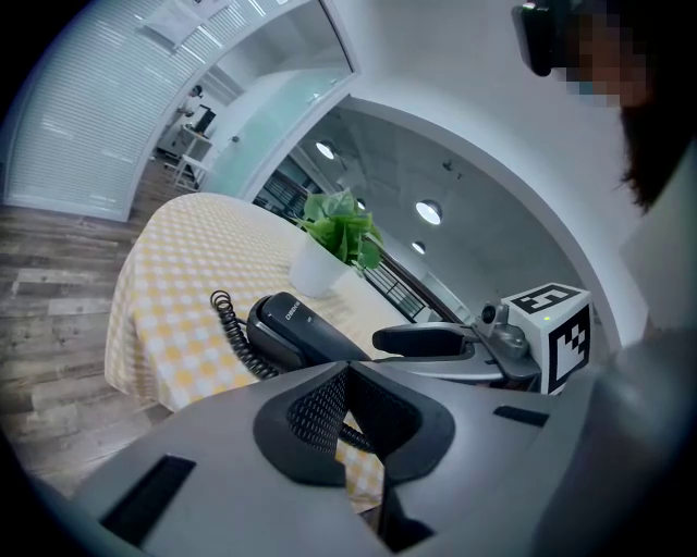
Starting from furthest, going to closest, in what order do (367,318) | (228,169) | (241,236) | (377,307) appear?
(228,169) > (377,307) > (367,318) > (241,236)

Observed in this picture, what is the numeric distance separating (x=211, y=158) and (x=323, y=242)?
2.916m

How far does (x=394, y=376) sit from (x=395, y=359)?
4.0 cm

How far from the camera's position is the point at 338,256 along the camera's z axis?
28.3 centimetres

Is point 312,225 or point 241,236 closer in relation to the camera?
point 312,225

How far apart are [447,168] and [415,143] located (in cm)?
120.0

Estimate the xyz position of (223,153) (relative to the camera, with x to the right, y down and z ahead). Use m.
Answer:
(-1.551, -1.595, 1.487)

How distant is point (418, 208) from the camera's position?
2595 mm

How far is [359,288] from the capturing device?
709 mm

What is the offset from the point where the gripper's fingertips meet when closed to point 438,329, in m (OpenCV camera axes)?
(0.090, -0.001, 0.049)

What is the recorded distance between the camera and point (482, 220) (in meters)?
3.021

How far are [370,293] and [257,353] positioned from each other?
702 millimetres

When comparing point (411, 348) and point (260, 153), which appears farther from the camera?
point (260, 153)

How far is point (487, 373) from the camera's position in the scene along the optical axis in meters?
0.082

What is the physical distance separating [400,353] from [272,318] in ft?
0.454

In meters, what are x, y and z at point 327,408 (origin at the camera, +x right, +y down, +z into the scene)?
(-0.011, 0.073, 0.079)

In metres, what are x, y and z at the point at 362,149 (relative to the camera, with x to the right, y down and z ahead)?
(0.450, -3.782, 4.039)

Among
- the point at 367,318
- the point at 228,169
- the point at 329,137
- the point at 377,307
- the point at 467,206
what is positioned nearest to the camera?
the point at 367,318

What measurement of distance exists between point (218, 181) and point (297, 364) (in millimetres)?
2311

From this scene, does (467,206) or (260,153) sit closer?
(260,153)

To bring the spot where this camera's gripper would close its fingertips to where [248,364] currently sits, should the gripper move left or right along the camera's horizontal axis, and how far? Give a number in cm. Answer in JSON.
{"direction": "left", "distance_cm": 9.3}

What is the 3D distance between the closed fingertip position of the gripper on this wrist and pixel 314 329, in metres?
0.050

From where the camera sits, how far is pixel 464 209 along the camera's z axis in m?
3.254

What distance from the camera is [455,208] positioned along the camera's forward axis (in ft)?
11.382

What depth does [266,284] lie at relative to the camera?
24.2 centimetres

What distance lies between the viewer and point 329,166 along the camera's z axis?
15.213 feet

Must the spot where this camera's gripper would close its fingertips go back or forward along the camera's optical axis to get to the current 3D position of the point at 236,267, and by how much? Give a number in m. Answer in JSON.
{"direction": "forward", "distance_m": 0.110}
